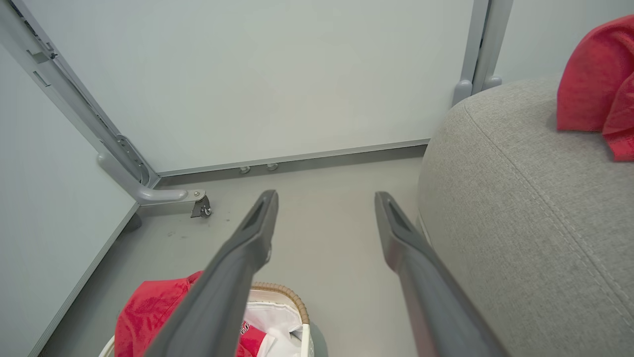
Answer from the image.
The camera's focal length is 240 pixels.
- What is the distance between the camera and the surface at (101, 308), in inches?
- 22.6 in
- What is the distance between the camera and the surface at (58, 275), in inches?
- 19.5 in
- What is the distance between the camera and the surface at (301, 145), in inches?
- 28.7 in
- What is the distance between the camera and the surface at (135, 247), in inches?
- 27.8 in
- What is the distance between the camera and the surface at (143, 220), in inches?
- 30.8 in
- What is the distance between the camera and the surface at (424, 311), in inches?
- 2.4 in
